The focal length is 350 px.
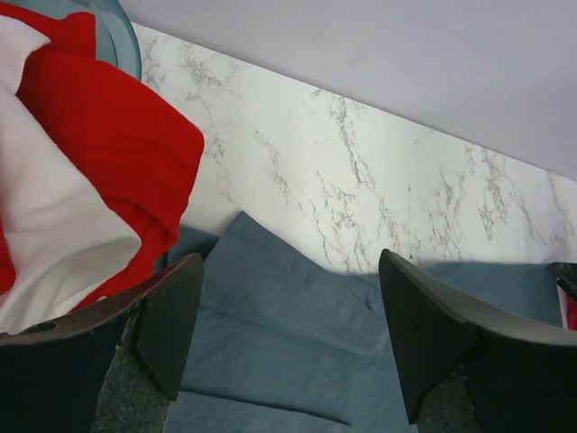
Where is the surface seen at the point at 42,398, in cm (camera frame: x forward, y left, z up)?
(5.7, 4.1, -3.0)

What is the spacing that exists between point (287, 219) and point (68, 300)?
224 mm

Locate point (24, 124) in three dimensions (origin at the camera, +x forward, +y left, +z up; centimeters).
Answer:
(16.6, 12.8, 4.5)

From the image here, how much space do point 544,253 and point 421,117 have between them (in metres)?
0.310

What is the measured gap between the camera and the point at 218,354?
0.296 metres

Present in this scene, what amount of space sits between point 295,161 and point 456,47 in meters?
0.183

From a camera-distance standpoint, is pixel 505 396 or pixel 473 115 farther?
pixel 473 115

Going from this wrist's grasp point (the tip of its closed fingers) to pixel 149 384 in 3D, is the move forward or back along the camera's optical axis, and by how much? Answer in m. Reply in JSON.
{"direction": "back", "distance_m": 0.055}

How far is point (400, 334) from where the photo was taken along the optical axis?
0.121m

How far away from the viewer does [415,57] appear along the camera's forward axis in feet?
1.114

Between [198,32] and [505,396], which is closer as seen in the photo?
[505,396]

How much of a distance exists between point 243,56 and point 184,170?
182 millimetres

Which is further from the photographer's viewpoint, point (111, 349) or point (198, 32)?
point (198, 32)

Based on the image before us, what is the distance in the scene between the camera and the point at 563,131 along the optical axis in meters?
0.458

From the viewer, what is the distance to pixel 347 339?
1.121 feet

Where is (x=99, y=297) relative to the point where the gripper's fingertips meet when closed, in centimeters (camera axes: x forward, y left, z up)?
(3.1, 9.8, -2.2)

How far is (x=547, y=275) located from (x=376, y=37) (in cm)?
45.9

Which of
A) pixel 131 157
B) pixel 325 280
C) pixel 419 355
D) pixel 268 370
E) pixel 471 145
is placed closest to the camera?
pixel 419 355

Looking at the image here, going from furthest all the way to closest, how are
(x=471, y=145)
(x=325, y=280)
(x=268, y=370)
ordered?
1. (x=471, y=145)
2. (x=325, y=280)
3. (x=268, y=370)

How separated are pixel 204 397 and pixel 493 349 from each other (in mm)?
272

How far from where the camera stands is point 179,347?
118 mm

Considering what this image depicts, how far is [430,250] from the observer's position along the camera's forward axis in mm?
433

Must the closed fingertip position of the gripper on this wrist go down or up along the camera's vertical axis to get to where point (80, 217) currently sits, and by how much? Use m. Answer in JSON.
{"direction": "up", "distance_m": 0.019}

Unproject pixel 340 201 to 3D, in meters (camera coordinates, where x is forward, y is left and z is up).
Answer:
(0.383, -0.051, 0.018)

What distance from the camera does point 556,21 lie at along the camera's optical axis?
0.284m

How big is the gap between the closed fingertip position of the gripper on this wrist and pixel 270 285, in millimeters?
157

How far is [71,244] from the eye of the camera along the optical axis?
130 mm
